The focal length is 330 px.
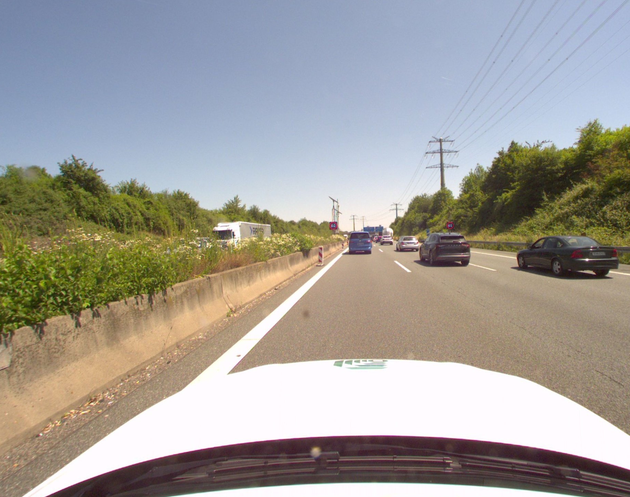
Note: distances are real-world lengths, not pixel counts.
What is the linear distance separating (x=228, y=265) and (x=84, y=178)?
37436mm

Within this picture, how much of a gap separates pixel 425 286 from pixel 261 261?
191 inches

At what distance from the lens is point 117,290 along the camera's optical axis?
425cm

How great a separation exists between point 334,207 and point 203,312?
141 ft

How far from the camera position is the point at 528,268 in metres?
12.8

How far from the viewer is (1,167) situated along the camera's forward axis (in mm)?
32762

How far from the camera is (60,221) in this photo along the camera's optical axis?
1291 inches

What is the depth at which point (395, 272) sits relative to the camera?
13363 mm

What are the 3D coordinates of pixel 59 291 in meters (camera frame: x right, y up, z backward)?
(-2.46, -0.41, -3.64)

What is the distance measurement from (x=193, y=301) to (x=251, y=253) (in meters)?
3.82

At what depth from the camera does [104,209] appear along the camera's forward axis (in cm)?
3822

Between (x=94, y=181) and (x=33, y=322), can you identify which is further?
(x=94, y=181)

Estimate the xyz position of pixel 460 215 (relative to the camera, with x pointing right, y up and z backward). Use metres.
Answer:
(26.36, 5.79, -56.82)

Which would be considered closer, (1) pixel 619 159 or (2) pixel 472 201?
(1) pixel 619 159

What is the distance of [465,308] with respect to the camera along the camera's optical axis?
646cm

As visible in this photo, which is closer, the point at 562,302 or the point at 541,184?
the point at 562,302

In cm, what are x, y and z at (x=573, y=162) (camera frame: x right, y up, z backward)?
(2600, 848, -3012)

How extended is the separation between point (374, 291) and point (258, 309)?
333cm

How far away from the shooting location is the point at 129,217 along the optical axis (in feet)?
133

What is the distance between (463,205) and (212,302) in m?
62.2

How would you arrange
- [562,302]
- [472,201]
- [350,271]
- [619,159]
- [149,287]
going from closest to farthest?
[149,287] → [562,302] → [350,271] → [619,159] → [472,201]

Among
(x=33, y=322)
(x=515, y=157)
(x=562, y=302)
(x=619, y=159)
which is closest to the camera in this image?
(x=33, y=322)

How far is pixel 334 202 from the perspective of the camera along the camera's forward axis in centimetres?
4847
